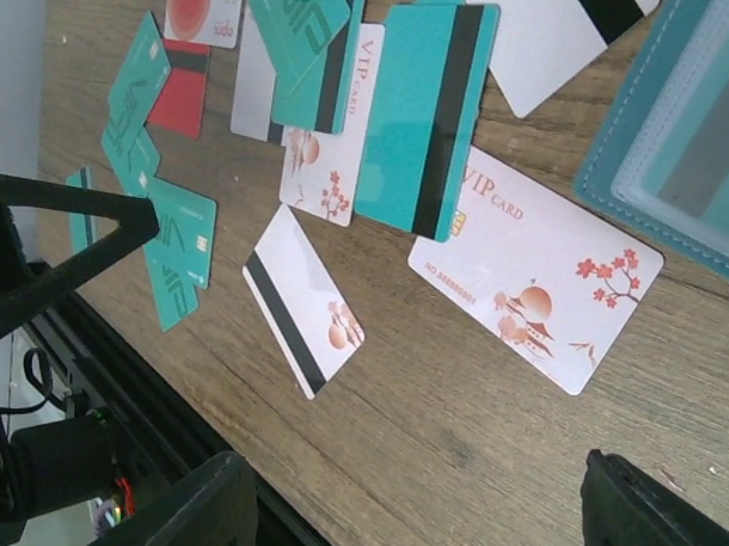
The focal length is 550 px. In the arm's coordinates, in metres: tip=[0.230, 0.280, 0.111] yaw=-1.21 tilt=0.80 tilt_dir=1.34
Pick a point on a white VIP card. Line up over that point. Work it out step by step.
White VIP card: at (551, 278)
Where the gripper would land: (627, 394)
Gap right in the picture ≈ -0.025 m
Gap up in the picture ≈ 0.036 m
Picture right, in the arm's axes = (cos(yaw), sin(yaw)) = (cos(-1.21), sin(-1.21)) = (0.353, -0.936)
Picture up, in the arm's axes = (-sin(yaw), cos(yaw)) = (0.936, 0.353)
Move = gap right · picture right + gap up · picture up = -0.025 · (0.353, -0.936) + 0.036 · (0.936, 0.353) = (0.025, 0.036) m
Goal = tip + move = (0.230, 0.280) + (0.025, 0.036) = (0.255, 0.316) m
Distance to move = √(0.025² + 0.036²) = 0.044 m
Lined up before moving (within 0.02 m)? 0.044 ≥ 0.02, so no
